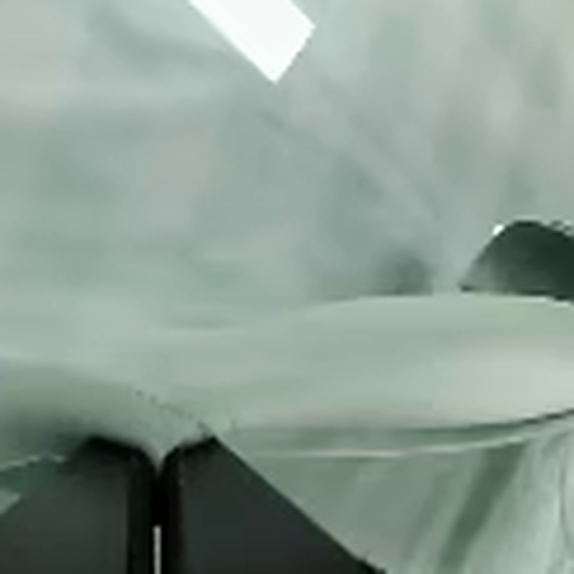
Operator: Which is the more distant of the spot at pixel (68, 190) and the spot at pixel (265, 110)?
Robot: spot at pixel (265, 110)
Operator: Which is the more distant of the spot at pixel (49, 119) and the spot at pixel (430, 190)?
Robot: spot at pixel (430, 190)
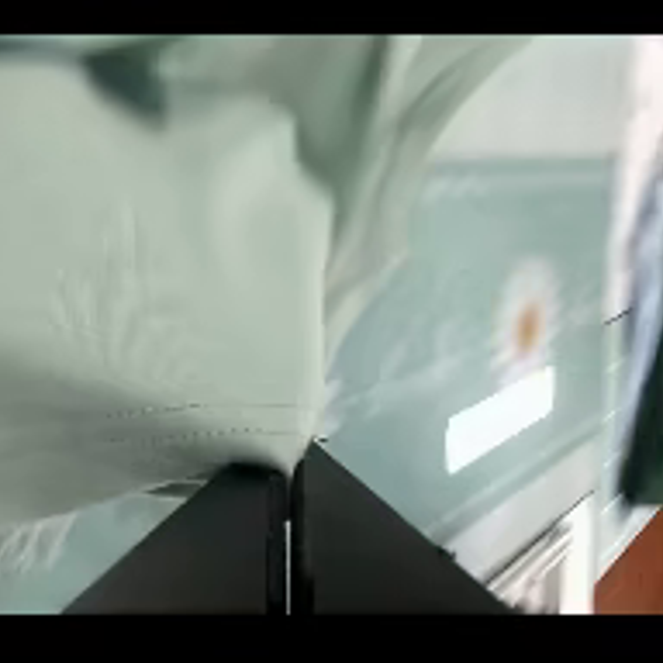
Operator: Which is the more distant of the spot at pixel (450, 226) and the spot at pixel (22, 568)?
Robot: spot at pixel (450, 226)
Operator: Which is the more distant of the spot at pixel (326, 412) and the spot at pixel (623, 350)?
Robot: spot at pixel (623, 350)
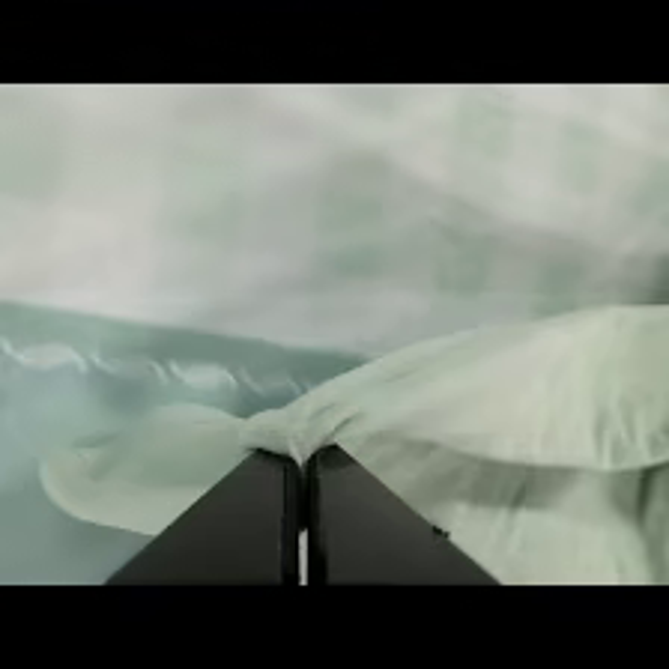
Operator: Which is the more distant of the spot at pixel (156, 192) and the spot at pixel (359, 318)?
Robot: spot at pixel (359, 318)
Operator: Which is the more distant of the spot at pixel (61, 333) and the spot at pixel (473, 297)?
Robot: spot at pixel (473, 297)
